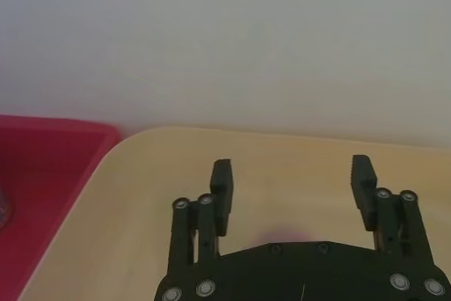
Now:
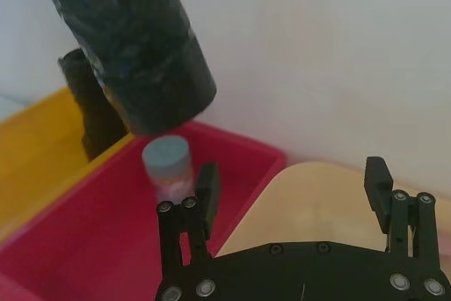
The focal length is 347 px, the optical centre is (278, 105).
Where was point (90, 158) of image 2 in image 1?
out of view
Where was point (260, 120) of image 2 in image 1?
[72, 92]
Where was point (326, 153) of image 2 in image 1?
[163, 114]
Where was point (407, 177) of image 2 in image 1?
[255, 120]
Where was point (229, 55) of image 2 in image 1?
out of view
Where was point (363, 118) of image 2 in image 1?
[192, 65]
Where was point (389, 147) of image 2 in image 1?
[228, 92]
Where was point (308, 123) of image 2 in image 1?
[131, 84]
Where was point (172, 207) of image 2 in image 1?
on the gripper
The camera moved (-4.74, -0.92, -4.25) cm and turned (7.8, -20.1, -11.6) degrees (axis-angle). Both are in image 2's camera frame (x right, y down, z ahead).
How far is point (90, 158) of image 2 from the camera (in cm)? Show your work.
Match in image 1: out of view, so can't triangulate
Depth by eye ≈ 45.2 cm
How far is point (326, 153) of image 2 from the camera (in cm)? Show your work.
Match in image 1: (163, 114)
Lens distortion: small
Without the rotation = (163, 114) rotated by (-7.8, 20.1, 11.6) degrees = (283, 150)
Shift in x = 283 - 326 = -43 px
Pixels from centre = 283 - 278 = 5 px
Depth = (focal length × move right - pixels from centre × move ahead) / shift = (347 × (-4.74) - 5 × (-4.25)) / (-43) = (-1644.78 - (-21.25)) / (-43) = -1623.53 / (-43) = 37.8 cm
